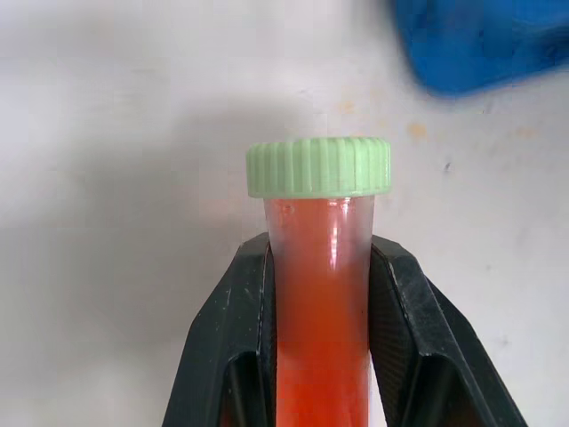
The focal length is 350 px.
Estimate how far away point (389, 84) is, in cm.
14.3
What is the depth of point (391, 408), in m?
0.069
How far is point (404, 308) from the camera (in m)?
0.065
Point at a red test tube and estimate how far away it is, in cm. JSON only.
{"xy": [320, 294], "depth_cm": 7.7}
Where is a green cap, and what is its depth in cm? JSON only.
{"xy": [319, 168], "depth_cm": 7.3}
